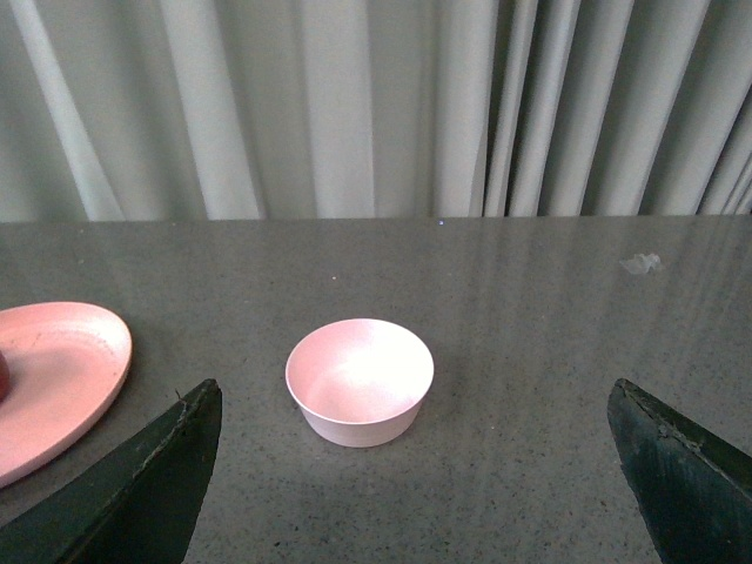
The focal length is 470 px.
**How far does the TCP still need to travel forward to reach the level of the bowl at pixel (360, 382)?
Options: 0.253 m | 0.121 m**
0.253 m

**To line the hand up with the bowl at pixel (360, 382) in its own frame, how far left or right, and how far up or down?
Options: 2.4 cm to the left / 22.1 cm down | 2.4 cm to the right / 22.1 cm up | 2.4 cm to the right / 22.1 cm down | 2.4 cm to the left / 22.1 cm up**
2.4 cm to the left / 22.1 cm down

